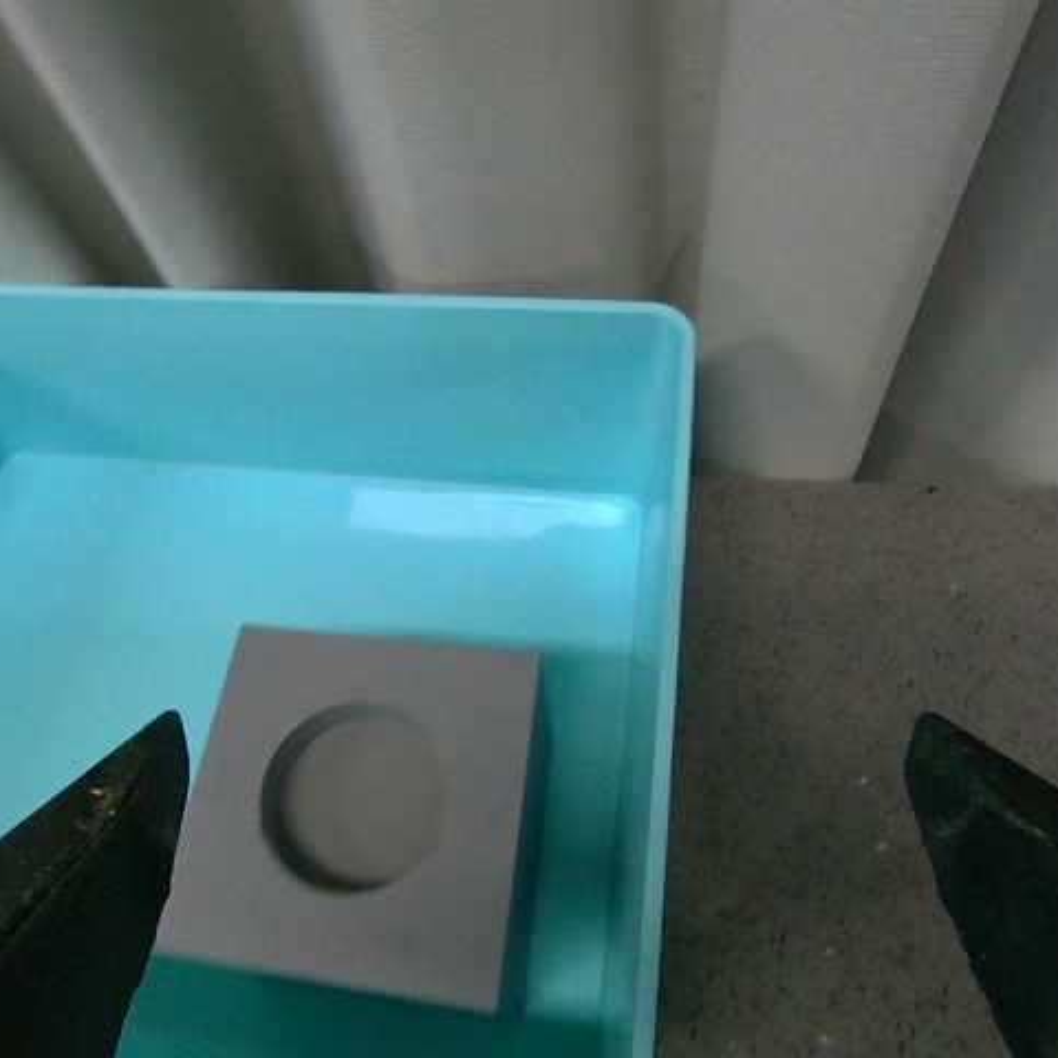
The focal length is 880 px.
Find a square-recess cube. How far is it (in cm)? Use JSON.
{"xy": [355, 849], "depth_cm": 23.2}
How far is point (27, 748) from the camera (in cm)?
34.0
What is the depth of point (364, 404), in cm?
33.8
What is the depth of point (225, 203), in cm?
29.8
